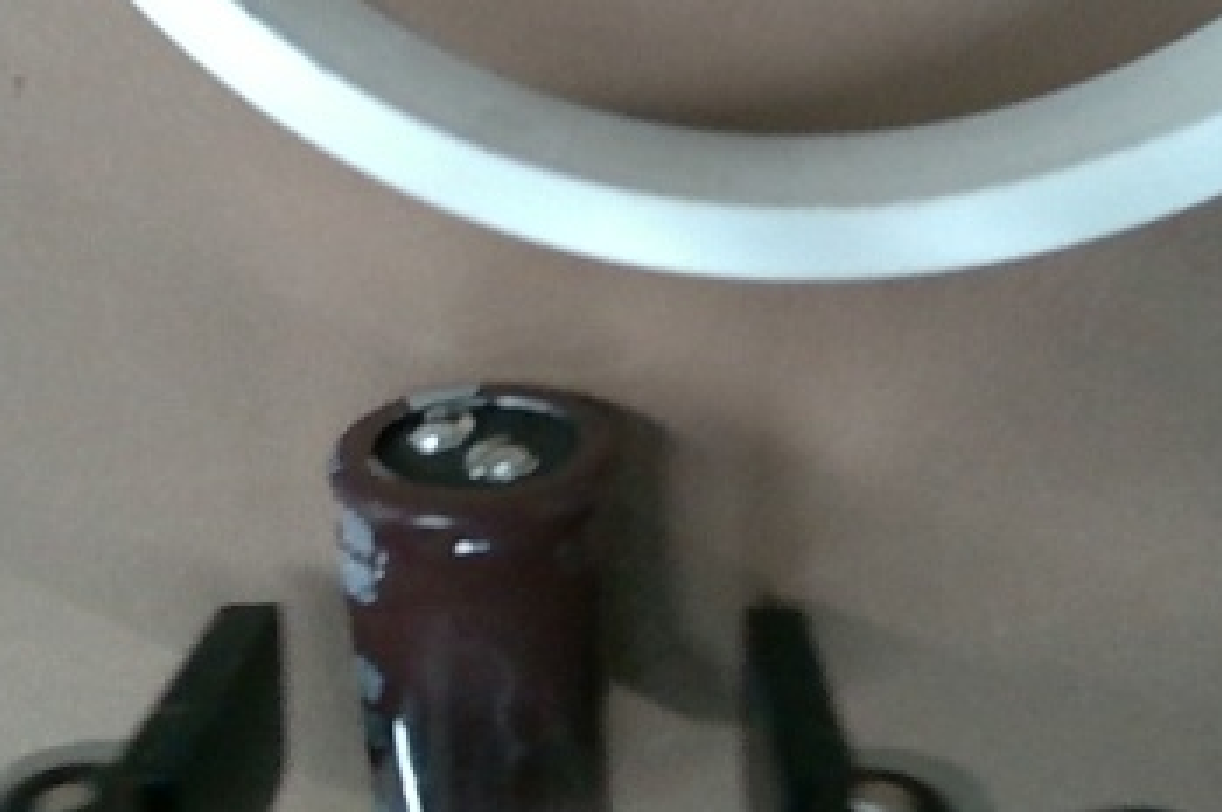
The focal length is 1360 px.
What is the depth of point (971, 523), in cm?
14.8
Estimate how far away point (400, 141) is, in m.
0.123
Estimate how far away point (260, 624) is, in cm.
15.4
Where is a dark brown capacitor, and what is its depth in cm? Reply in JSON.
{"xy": [477, 705], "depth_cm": 13.4}
